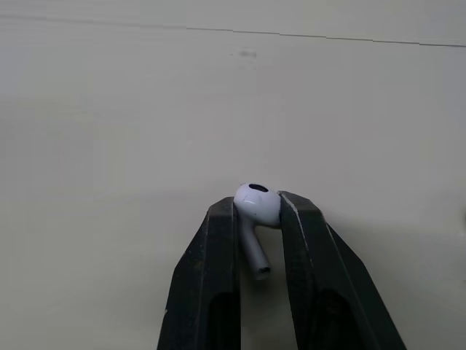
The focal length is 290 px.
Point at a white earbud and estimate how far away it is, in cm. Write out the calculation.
Pixel: (257, 212)
Opposite edges: (257, 184), (257, 279)
Size in the image = 279 - 184 = 95 px
Actual size ≈ 3.0 cm
Distance = focal length × actual size / size in the image = 290 × 3.0 / 95 = 9.2 cm
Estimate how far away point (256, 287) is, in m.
0.093
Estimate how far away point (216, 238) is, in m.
0.070
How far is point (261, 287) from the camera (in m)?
0.093
